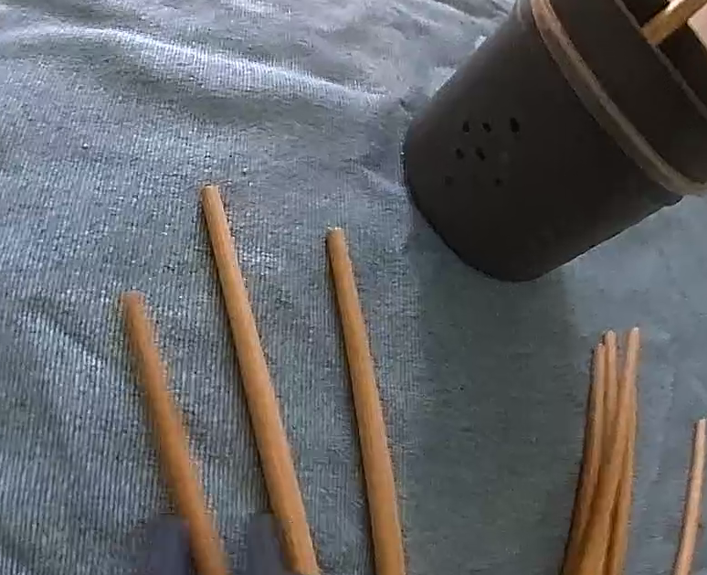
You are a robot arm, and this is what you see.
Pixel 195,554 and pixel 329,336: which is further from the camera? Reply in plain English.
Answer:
Of the two, pixel 195,554 and pixel 329,336, the farther is pixel 329,336.
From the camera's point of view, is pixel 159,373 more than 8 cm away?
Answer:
Yes
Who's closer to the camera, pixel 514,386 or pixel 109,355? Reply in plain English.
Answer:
In the depth comparison of pixel 514,386 and pixel 109,355, the closer one is pixel 109,355.
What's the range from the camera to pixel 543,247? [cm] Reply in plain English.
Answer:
The camera is separated from pixel 543,247 by 17.7 cm.
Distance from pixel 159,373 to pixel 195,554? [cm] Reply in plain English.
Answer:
From pixel 195,554 to pixel 159,373 it is 4.4 cm.
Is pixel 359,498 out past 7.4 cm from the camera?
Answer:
Yes
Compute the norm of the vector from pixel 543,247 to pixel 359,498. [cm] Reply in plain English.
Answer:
The distance separating pixel 543,247 and pixel 359,498 is roughly 9.8 cm.
